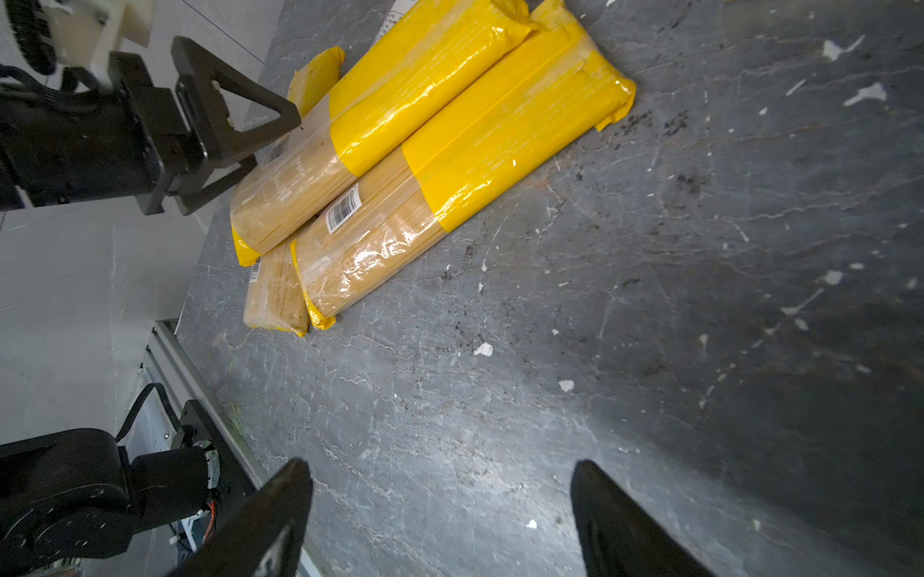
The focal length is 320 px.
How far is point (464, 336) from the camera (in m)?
0.215
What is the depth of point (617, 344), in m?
0.165
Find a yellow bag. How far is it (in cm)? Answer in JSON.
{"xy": [553, 91], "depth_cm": 18.6}
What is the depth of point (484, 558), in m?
0.183
